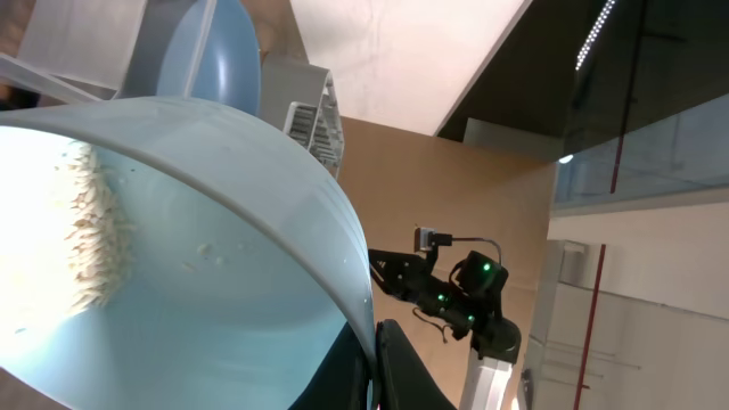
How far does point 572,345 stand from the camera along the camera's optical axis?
10.789 feet

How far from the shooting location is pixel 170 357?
14.9cm

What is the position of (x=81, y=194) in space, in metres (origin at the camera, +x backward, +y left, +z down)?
(-0.126, 0.098, -0.004)

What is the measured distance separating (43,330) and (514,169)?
122.3cm

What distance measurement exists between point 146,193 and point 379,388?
120mm

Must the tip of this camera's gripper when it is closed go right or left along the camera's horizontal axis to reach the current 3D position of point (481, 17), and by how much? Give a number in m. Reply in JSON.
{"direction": "right", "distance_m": 0.184}

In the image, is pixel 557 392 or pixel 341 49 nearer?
pixel 341 49

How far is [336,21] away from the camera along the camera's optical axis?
2.207ft

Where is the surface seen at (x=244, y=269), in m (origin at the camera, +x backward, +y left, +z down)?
(-0.156, 0.052, 0.027)

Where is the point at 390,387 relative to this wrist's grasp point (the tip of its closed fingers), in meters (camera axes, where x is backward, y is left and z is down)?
(0.033, -0.005, -0.003)

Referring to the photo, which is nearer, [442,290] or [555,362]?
[442,290]

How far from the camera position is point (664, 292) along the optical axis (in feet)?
8.121

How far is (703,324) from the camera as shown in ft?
7.442

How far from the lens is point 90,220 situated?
0.132m

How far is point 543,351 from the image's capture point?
344.7 centimetres

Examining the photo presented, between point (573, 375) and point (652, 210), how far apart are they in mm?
1714

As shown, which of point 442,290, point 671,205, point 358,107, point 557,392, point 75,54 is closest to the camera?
point 75,54

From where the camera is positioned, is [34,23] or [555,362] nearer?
[34,23]

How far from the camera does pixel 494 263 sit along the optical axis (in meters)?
0.600

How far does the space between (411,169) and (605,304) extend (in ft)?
8.883

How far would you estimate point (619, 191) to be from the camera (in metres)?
2.715

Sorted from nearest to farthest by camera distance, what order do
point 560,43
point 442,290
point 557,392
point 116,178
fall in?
point 116,178
point 442,290
point 560,43
point 557,392

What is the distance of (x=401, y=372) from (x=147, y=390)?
0.406 feet

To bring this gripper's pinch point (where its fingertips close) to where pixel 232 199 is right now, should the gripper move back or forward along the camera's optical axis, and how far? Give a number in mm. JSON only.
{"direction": "back", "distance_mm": 24}

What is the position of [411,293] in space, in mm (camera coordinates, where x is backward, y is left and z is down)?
(-567, -68, 134)

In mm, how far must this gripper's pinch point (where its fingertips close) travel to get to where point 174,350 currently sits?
99

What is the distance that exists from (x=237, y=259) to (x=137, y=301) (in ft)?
0.143
